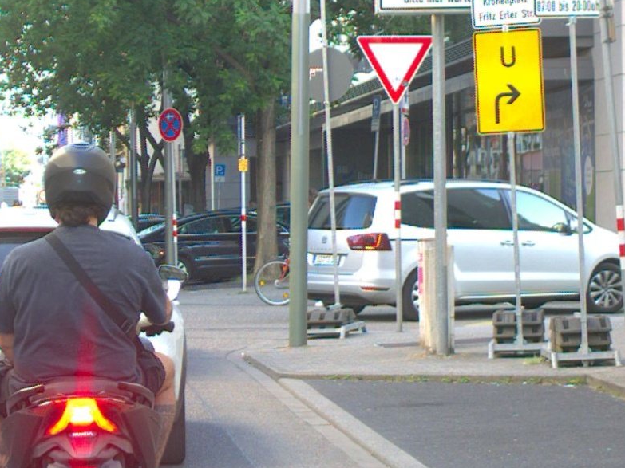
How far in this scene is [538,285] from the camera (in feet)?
111

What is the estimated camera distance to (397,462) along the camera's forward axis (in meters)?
16.6

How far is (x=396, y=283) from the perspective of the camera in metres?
32.8

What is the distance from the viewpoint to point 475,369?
2302 centimetres

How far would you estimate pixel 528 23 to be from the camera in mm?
23823

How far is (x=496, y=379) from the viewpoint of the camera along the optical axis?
22.0 metres

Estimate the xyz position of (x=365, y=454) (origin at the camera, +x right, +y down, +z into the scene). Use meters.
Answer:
(0.33, 1.36, 17.04)

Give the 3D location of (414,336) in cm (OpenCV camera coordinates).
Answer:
(108, 107, 2895)

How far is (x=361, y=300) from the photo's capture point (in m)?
29.6

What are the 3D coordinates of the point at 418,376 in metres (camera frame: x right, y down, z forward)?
(0.88, 1.18, 22.75)

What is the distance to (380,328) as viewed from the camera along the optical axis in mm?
29236

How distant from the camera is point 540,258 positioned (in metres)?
34.0
